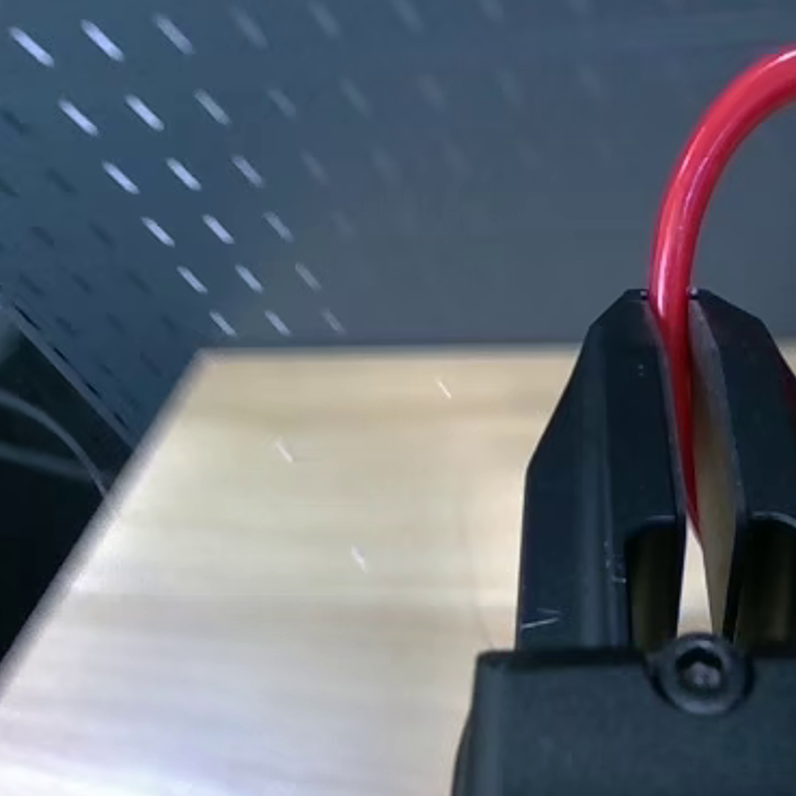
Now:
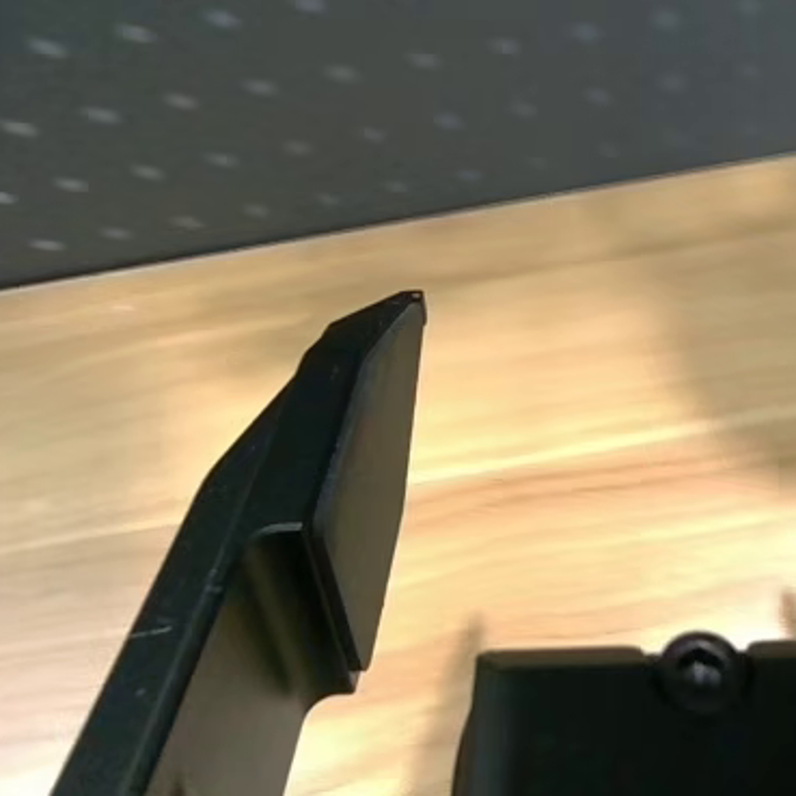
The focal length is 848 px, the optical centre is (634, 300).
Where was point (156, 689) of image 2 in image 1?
on the gripper
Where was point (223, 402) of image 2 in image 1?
hidden
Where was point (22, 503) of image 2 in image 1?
[366, 571]
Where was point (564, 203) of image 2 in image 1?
out of view
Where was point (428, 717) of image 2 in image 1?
out of view
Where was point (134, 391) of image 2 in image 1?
[472, 488]
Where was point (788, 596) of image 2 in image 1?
out of view
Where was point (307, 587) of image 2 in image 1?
on the gripper
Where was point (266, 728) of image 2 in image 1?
on the gripper
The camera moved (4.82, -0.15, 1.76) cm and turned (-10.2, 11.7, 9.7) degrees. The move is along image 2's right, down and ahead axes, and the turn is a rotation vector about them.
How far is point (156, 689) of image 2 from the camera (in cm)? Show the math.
Match in image 1: it moves with the camera, so can't triangulate
Depth ≈ 6.6 cm
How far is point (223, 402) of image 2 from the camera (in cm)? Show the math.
Match in image 1: hidden, so can't triangulate
Depth ≈ 24.9 cm
